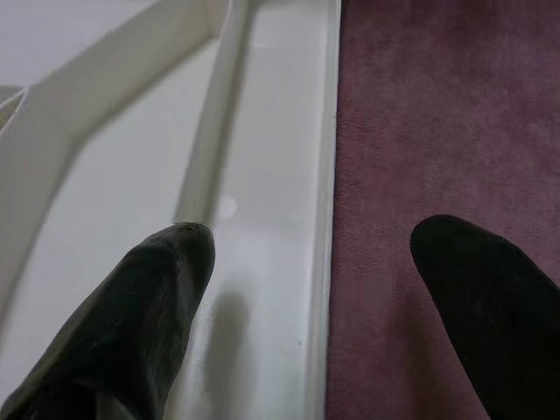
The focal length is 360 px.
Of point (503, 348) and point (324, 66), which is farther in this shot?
point (324, 66)

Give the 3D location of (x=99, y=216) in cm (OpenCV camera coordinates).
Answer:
(-8.5, 0.4, 16.0)

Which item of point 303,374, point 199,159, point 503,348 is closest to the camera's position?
point 503,348

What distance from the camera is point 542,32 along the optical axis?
20.9cm

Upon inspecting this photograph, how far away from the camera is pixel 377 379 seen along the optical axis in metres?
0.132

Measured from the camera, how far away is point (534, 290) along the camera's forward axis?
0.209 ft

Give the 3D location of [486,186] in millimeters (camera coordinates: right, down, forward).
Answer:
(94, -9, 168)

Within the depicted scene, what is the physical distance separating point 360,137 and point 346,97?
2.7cm

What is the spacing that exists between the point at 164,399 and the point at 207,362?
0.228 ft

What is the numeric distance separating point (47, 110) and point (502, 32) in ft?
0.814

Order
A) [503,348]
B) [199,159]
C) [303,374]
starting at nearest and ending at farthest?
[503,348]
[303,374]
[199,159]

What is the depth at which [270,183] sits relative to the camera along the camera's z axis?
0.167 metres

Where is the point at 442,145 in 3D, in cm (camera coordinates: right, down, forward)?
(7.8, -3.0, 17.7)

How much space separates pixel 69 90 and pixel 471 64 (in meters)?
0.210

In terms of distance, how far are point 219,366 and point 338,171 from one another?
10.0 cm

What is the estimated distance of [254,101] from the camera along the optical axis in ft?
0.612

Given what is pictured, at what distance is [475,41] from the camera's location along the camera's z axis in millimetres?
206

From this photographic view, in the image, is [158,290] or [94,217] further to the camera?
[94,217]

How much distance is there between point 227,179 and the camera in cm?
16.8

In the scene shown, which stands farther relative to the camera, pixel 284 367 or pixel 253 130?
pixel 253 130

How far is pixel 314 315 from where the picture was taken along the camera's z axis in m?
0.140

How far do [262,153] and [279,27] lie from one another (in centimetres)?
8.6

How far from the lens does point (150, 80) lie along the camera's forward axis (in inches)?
7.42
